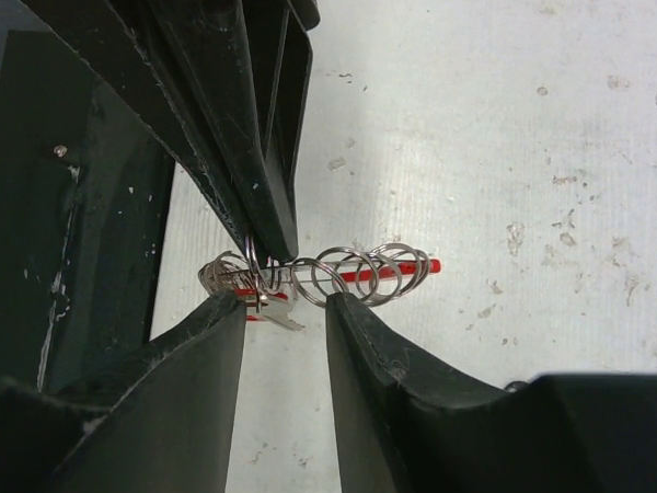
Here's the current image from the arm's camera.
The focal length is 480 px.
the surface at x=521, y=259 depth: 31.0 centimetres.
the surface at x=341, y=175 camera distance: 31.6 centimetres.
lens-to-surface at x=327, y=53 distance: 32.8 centimetres.
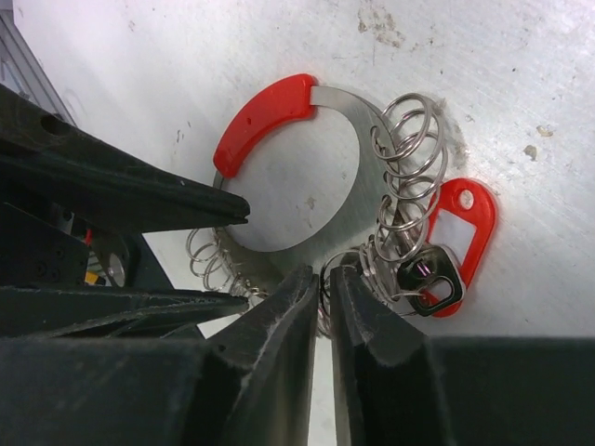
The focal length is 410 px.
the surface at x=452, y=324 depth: 13.4 centimetres.
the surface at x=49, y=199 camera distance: 17.0 centimetres.
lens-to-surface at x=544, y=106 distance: 10.0 centimetres.
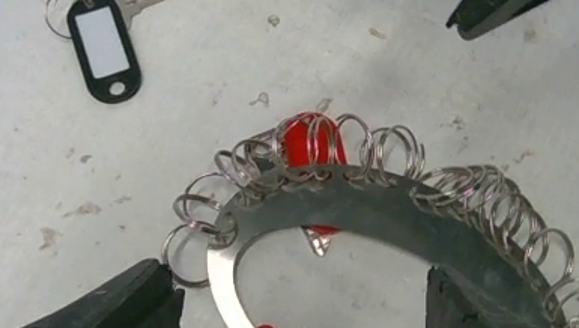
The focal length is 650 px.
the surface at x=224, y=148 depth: 25.2 centimetres.
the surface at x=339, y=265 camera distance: 23.5 centimetres.
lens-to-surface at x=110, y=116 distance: 25.7 centimetres.
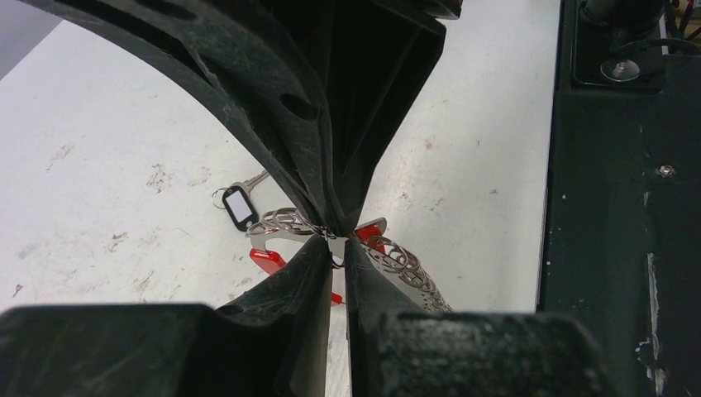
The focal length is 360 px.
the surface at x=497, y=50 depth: 36.5 centimetres.
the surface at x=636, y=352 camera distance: 21.7 centimetres.
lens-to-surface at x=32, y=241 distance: 34.3 centimetres.
